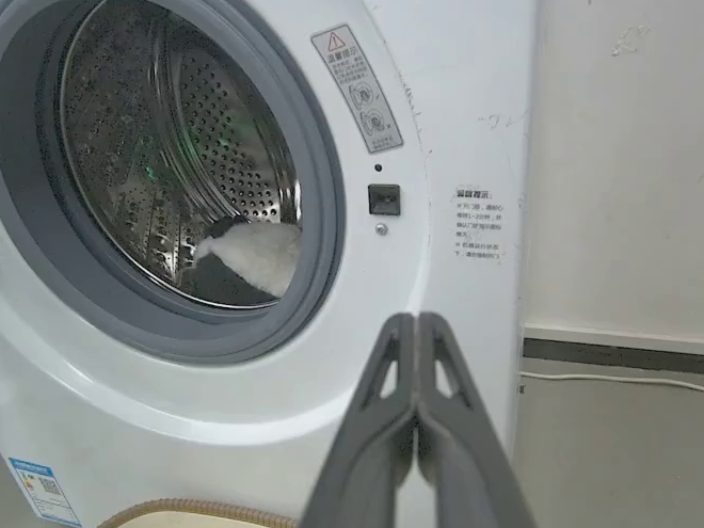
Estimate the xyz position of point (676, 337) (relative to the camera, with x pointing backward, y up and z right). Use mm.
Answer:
(-845, -126, 562)

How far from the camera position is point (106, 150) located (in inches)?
23.25

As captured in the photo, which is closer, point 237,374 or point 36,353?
point 237,374

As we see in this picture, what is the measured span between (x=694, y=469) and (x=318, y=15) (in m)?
0.761

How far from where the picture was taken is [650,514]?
2.063 ft

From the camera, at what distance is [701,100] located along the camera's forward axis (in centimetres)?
70.8

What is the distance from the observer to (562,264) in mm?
873

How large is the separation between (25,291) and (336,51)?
40.8cm

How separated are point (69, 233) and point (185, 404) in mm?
207

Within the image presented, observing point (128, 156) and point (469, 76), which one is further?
point (128, 156)

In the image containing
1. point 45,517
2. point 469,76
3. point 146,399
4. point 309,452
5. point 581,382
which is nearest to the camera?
point 469,76

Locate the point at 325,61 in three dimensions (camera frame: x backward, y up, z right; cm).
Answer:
(-34.5, 12.9, -1.6)

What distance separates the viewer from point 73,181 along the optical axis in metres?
0.565

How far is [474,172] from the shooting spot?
0.320 metres

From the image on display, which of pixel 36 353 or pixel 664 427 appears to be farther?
pixel 664 427

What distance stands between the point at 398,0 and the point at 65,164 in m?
0.410

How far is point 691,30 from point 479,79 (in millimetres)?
591

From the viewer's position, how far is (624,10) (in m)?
0.706

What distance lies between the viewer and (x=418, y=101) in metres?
0.315

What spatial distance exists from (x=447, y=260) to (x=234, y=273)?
1.068 ft

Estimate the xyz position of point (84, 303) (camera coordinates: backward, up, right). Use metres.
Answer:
(-0.523, -0.039, -0.255)

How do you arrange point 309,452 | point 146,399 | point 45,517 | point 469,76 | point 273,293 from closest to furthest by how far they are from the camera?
point 469,76 → point 309,452 → point 146,399 → point 273,293 → point 45,517

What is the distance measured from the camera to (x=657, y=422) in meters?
0.771
